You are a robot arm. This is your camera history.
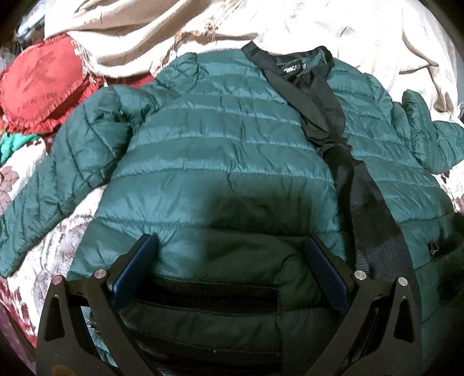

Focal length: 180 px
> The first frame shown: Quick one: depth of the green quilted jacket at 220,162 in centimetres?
Estimated at 15 cm.
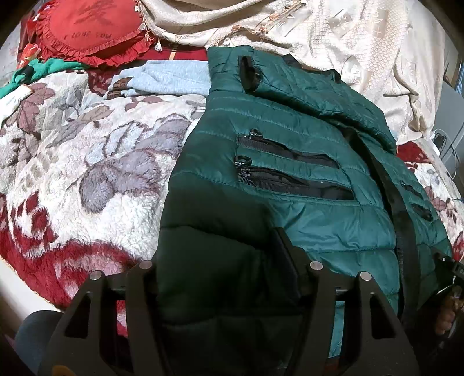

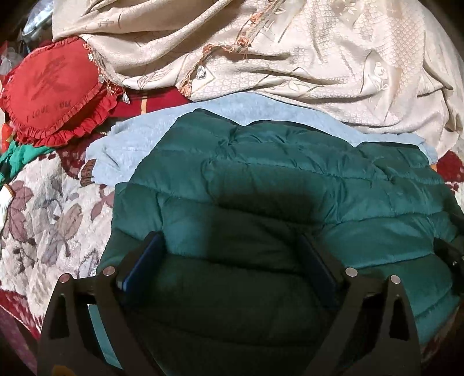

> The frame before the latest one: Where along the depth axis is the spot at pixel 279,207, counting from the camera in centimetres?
Depth: 12 cm.
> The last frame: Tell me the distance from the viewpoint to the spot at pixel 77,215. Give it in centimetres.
21 cm, roughly.
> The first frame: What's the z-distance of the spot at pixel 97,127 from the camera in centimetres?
Roughly 16 cm from the viewpoint.
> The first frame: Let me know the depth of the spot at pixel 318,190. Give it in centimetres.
The camera is 13 cm from the spot at pixel 318,190.
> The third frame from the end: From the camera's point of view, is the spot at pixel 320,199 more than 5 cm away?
yes
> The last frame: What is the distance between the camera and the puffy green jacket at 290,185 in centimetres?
It's about 13 cm away.
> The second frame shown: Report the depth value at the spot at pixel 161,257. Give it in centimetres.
8 cm, roughly.
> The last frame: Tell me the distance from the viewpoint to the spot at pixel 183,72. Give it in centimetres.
About 29 cm from the camera.
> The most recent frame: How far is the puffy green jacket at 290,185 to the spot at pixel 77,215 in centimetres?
It comes to 31 cm.
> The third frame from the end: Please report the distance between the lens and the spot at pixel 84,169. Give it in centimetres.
It's about 15 cm away.
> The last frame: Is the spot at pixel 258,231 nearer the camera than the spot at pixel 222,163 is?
yes
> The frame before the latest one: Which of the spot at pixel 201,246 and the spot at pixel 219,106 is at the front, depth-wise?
Should be the spot at pixel 201,246.
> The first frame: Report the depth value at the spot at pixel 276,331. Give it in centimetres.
Roughly 7 cm.
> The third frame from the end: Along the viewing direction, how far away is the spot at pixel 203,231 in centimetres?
About 11 cm from the camera.
